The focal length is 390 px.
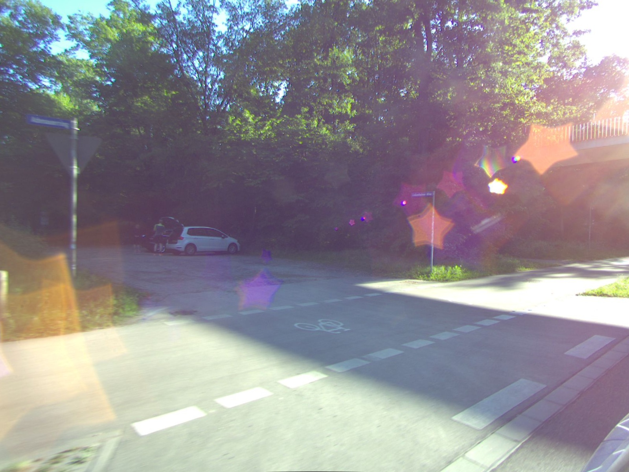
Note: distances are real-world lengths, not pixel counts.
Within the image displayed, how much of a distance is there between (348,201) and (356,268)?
19.7ft

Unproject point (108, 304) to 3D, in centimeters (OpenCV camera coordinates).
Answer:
(-376, 120, 715)

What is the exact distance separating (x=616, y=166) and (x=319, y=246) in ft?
93.4

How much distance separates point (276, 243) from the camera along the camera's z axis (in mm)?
22889

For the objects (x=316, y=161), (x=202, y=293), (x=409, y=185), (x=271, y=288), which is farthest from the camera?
(x=316, y=161)

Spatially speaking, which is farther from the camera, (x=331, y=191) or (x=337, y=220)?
(x=331, y=191)

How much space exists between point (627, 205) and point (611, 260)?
1569cm

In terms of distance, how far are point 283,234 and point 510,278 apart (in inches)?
505

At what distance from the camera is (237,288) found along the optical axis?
33.3 feet

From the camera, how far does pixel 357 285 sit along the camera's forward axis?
10966 mm

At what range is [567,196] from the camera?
104ft

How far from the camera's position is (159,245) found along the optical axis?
807 inches

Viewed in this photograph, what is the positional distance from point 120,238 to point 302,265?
968 inches

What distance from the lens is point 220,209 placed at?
30.7 meters

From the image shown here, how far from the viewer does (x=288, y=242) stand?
22065mm

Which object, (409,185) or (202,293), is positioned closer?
(202,293)

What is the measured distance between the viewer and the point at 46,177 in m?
33.2

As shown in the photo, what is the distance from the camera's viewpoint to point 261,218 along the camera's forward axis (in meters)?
28.1

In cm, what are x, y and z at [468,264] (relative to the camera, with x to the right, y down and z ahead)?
(597, 105, 1515)

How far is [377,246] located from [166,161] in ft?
49.4

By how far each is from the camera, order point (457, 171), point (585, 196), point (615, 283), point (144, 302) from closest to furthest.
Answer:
point (144, 302) < point (615, 283) < point (457, 171) < point (585, 196)

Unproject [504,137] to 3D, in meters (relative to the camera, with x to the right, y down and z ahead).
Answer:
(8.40, -4.18, 17.22)

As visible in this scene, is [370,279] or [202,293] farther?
[370,279]
